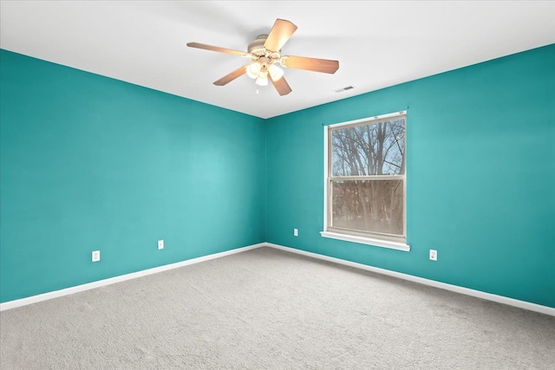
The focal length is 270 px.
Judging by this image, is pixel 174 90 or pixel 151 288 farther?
pixel 174 90

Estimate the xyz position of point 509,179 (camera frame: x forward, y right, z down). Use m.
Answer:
(2.67, 2.34, -0.05)

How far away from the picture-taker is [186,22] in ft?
6.98

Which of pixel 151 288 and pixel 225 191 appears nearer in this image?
pixel 151 288

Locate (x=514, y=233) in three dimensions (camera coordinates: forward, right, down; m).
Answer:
(2.64, 2.37, 0.48)

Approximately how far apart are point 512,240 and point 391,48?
2258 mm

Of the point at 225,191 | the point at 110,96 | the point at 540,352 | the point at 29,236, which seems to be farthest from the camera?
the point at 225,191

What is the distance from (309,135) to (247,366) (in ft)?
11.4

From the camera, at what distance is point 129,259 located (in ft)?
11.1

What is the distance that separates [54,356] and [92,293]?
1170 mm

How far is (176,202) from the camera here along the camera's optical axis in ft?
12.7

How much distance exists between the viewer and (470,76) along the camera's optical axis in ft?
9.50

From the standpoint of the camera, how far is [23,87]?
2654 mm

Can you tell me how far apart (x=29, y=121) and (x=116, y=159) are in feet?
2.79

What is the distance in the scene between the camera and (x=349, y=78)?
3258 mm

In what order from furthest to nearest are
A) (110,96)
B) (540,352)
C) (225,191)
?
(225,191), (110,96), (540,352)

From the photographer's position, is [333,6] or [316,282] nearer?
[333,6]

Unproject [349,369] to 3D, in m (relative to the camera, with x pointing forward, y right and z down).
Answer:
(1.73, 0.47, 1.21)

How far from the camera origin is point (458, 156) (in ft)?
9.79

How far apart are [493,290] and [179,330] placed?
311 cm

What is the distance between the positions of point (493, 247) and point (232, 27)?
10.9 ft

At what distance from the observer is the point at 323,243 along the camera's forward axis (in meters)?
4.26

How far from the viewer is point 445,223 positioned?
10.1 ft
